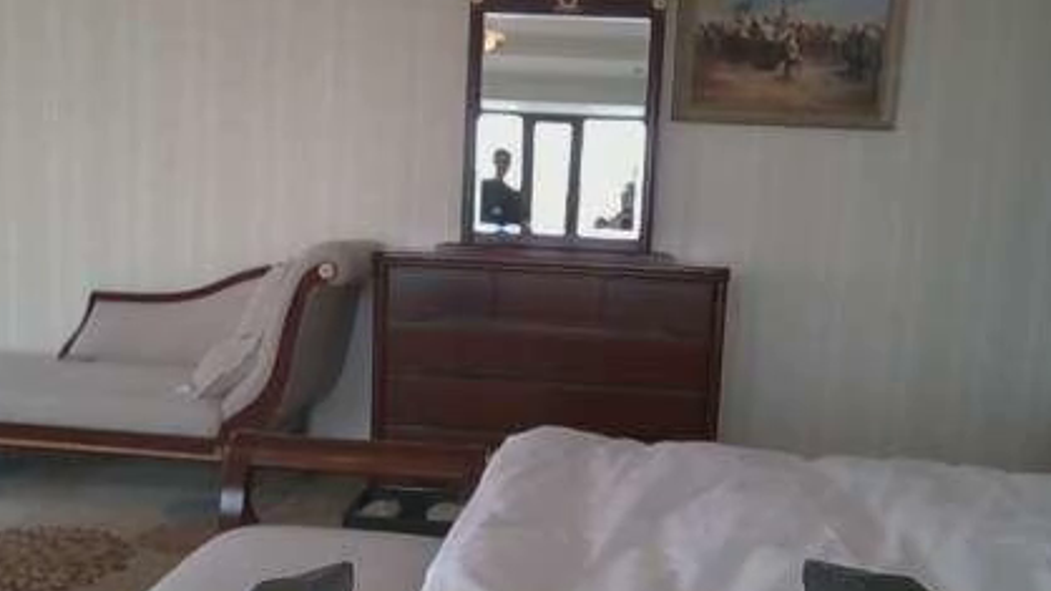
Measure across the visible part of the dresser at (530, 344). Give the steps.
Actual span ≈ 111.9 cm
Edge pixels: (377, 342), (721, 348)
Span in pixels = √((721 - 377)² + (348 - 342)²) = 344 px
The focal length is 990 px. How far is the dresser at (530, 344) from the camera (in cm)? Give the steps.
Depth = focal length × actual span / span in pixels = 990 × 111.9 / 344 = 322.0 cm
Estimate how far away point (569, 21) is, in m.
3.511
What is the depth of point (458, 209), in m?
3.656
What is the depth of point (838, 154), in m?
3.570
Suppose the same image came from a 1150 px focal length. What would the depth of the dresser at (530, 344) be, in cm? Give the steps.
Depth = focal length × actual span / span in pixels = 1150 × 111.9 / 344 = 374.1 cm
